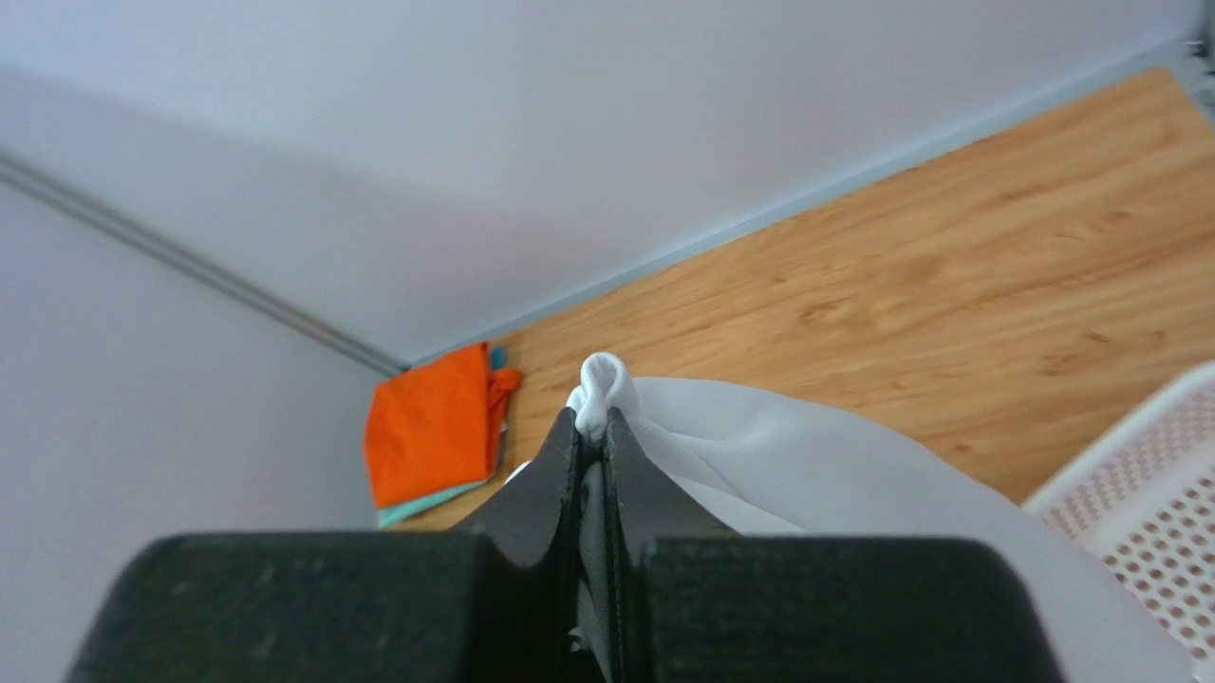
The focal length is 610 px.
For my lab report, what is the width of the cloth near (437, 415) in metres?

0.233 m.

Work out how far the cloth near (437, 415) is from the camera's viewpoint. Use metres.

0.884 m.

